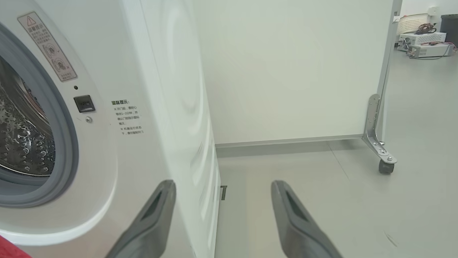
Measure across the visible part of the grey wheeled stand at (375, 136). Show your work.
True span ~ 25.1 cm
Edges: (368, 104), (385, 173)
Span in the image = sqrt((385 - 368)**2 + (173 - 104)**2) = 71 px
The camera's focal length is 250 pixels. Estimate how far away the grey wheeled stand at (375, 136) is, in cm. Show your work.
Depth = focal length * true span / span in the image = 250 * 25.1 / 71 = 88.4 cm
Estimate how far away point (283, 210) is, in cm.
8.9
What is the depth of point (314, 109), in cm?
88.2
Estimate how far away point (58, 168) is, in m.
0.365
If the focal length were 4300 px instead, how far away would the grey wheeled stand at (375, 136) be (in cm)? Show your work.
Depth = focal length * true span / span in the image = 4300 * 25.1 / 71 = 1520.1 cm
